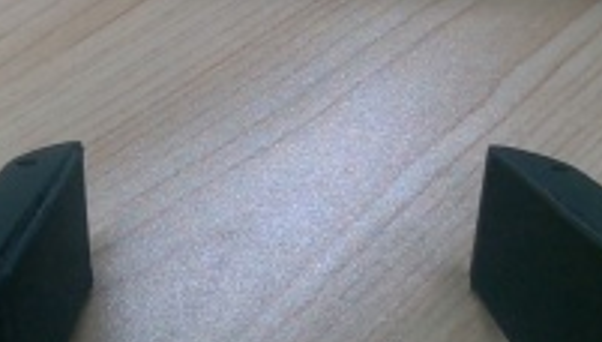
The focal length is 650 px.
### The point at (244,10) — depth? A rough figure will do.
about 5 in

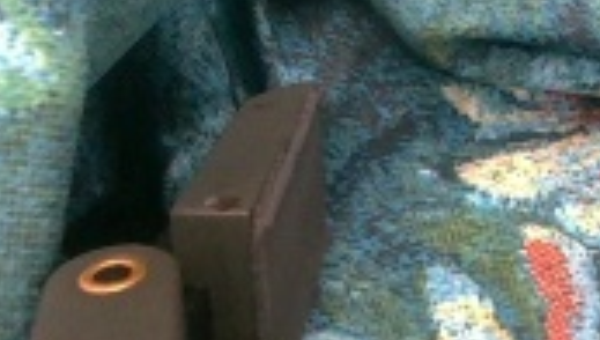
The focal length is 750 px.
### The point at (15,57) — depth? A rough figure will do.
about 3 in

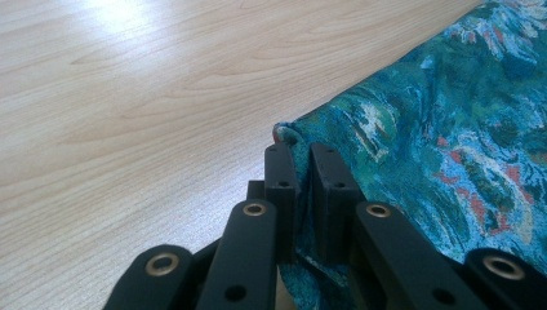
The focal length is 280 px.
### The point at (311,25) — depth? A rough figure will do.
about 9 in

